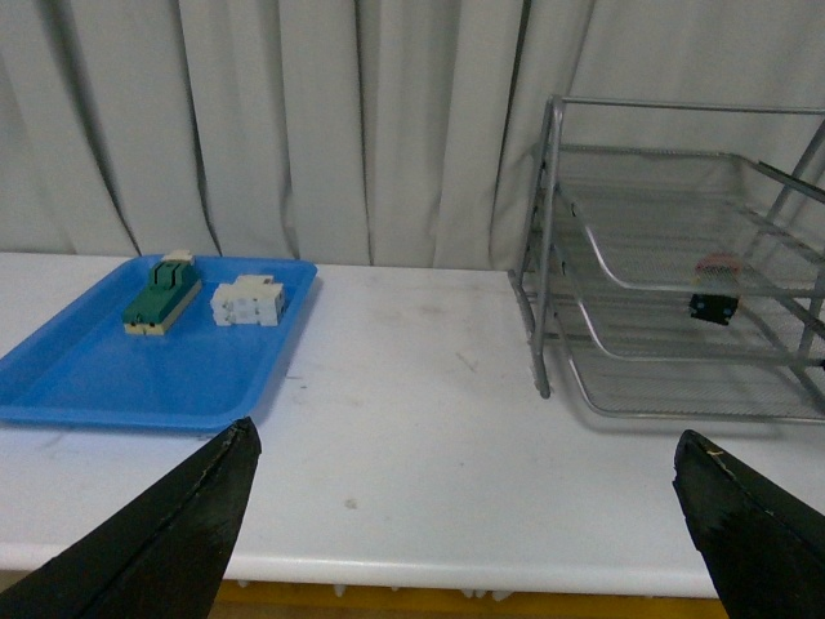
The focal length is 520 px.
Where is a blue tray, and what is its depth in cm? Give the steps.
Location: (81, 373)
Edges: (28, 338), (284, 346)
Apparent size = sqrt((284 - 28)**2 + (346 - 338)**2) = 256 px
Actual size ~ 27.0 cm
Distance = focal length * actual size / apparent size = 520 * 27.0 / 256 = 54.8 cm
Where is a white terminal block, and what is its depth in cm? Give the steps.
Location: (253, 299)
Edges: (212, 300), (282, 300)
Apparent size = 282 - 212 = 70 px
Actual size ~ 8.2 cm
Distance = focal length * actual size / apparent size = 520 * 8.2 / 70 = 60.9 cm
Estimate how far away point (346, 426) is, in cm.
47.3
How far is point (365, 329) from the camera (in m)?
0.616
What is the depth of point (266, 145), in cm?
64.8
